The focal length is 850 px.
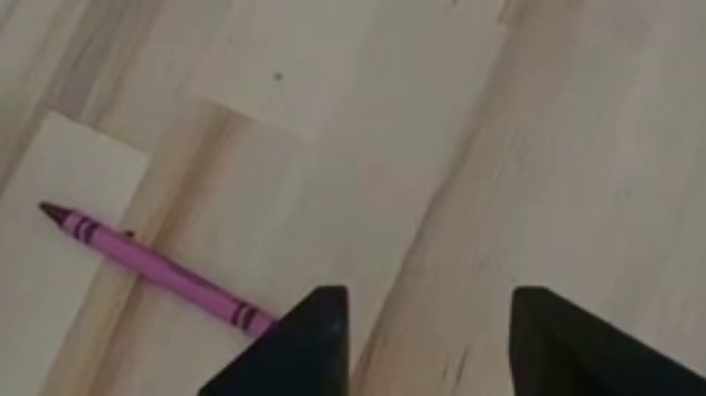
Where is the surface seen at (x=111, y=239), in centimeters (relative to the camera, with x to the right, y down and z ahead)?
(-8.1, 1.4, 28.6)

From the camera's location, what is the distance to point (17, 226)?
0.293m

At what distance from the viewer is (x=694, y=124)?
0.283 m

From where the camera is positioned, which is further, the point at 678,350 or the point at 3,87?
the point at 3,87

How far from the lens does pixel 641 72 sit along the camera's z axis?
287mm

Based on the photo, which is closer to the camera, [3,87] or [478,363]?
[478,363]

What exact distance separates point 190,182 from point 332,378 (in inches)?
8.49

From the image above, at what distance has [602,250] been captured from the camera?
0.280m

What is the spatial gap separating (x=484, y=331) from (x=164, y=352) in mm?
106

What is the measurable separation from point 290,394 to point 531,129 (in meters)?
0.225

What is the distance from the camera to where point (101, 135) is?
0.969ft

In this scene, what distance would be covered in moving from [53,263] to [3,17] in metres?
0.091

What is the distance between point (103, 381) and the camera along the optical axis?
28.4cm

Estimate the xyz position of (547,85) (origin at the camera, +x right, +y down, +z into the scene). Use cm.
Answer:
(6.6, -3.8, 28.8)

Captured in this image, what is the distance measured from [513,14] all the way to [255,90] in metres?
0.093

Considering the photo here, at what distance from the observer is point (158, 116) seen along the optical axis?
0.295 metres

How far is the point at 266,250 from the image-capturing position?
28.7cm

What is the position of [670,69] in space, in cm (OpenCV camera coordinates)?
(10.8, -4.4, 28.6)

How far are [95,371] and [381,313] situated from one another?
9.7cm

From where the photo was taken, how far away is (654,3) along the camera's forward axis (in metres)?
0.289
